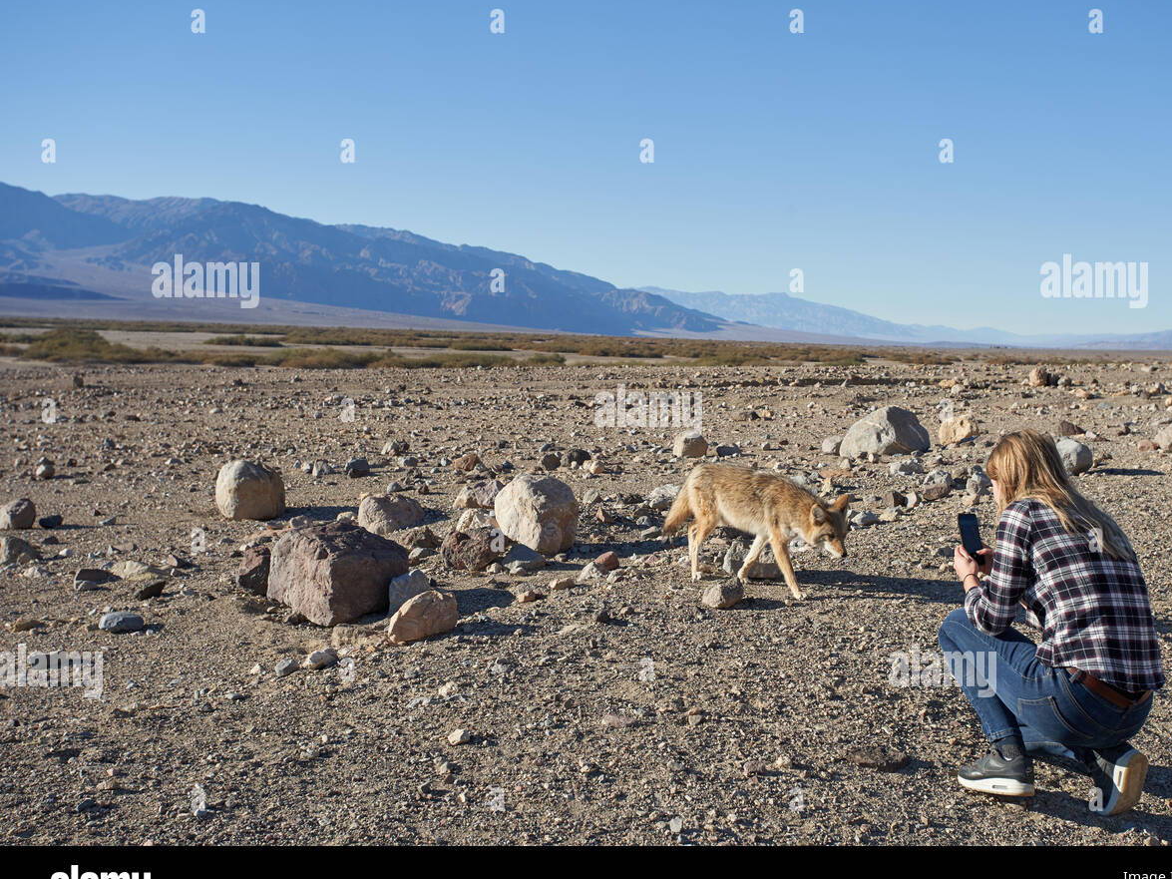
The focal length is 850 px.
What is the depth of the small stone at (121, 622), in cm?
658.2
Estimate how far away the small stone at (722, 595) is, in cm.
626.6
